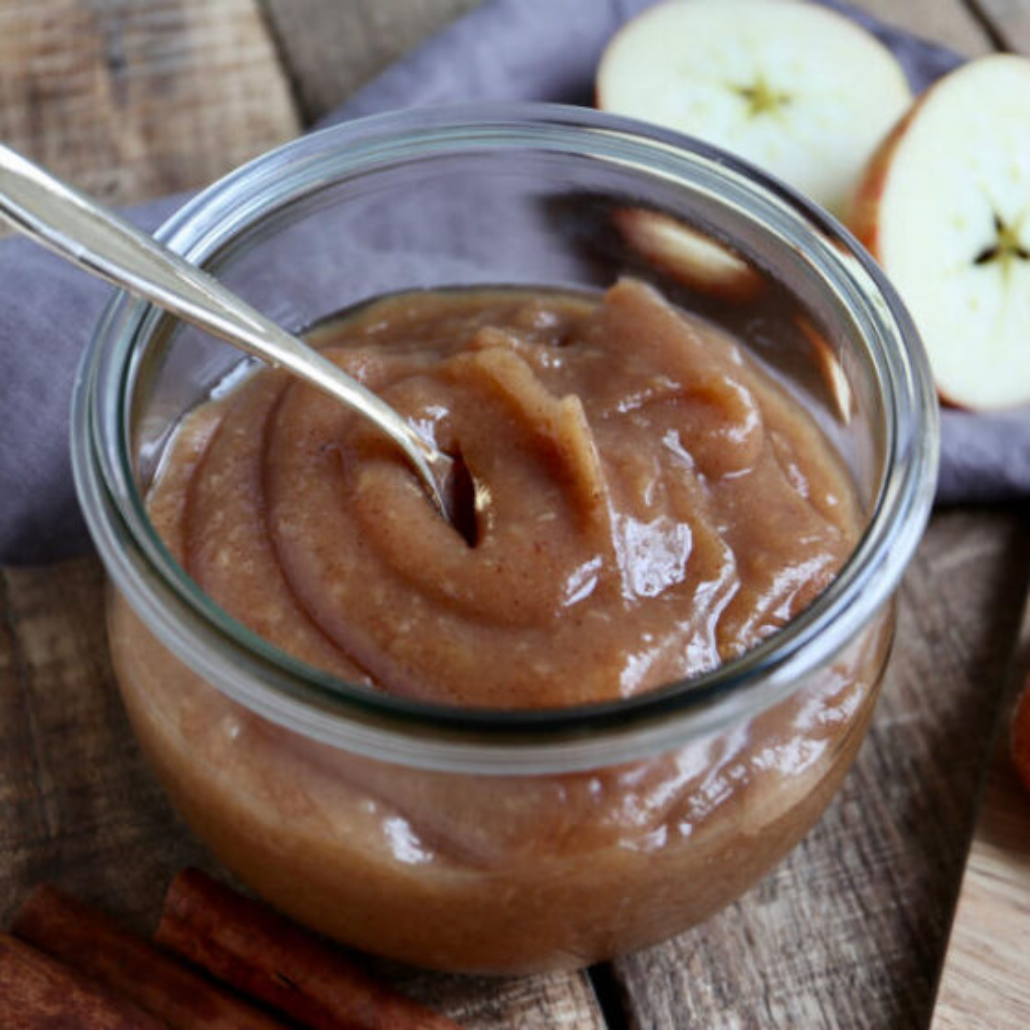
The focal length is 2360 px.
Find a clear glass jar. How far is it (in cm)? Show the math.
Location: (477, 775)
Endpoints: (477, 966), (528, 105)
Size in the image = √((528 - 477)² + (966 - 105)²) = 863 px
Actual size ≈ 10.8 cm
Distance = focal length · actual size / size in the image = 2360 · 10.8 / 863 = 29.5 cm
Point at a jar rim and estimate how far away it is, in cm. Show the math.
Location: (440, 721)
Endpoints: (80, 479), (933, 449)
Size in the image = √((933 - 80)² + (479 - 449)²) = 854 px
Actual size ≈ 10.4 cm
Distance = focal length · actual size / size in the image = 2360 · 10.4 / 854 = 28.7 cm
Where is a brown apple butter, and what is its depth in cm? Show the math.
Location: (504, 617)
Endpoints: (190, 815), (813, 429)
Size in the image = √((813 - 190)² + (815 - 429)²) = 733 px
Actual size ≈ 9.3 cm
Distance = focal length · actual size / size in the image = 2360 · 9.3 / 733 = 29.9 cm
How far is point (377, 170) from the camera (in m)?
0.340
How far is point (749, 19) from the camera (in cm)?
43.2
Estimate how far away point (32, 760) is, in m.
0.349
